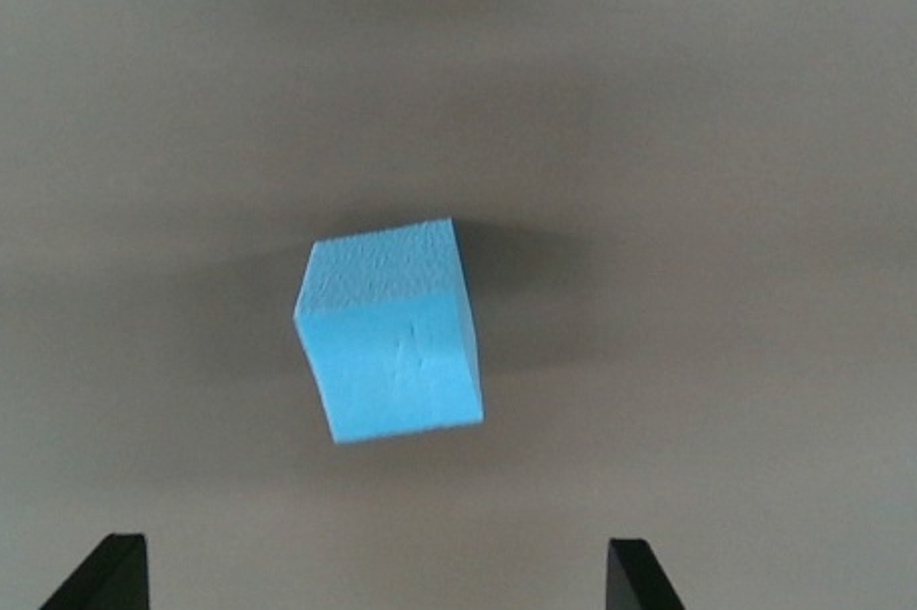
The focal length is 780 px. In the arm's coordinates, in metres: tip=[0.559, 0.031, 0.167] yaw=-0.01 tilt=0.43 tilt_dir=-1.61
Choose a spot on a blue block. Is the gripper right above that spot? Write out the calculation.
Blue block: at (380, 316)
Going straight down, the gripper lands at: (408, 190)
Error right in the picture: about -0.009 m
Error up in the picture: about -0.018 m
Picture right, in the arm's axes = (cos(yaw), sin(yaw)) = (cos(-0.01), sin(-0.01)) = (1.000, -0.010)
Picture up, in the arm's axes = (-sin(yaw), cos(yaw)) = (0.010, 1.000)
Move = error right * picture right + error up * picture up = -0.009 * (1.000, -0.010) + (-0.018) * (0.010, 1.000) = (-0.009, -0.018) m
Goal = tip + move = (0.559, 0.031) + (-0.009, -0.018) = (0.550, 0.013) m
Distance to move = sqrt((-0.009)^2 + (-0.018)^2) = 0.02012 m
Lined up (within 0.02 m)? 0.02012 >= 0.02, so no
